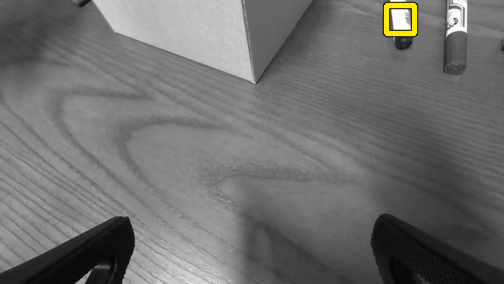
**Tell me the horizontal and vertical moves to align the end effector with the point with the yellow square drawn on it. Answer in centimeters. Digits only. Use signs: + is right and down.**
+14.0, -7.6

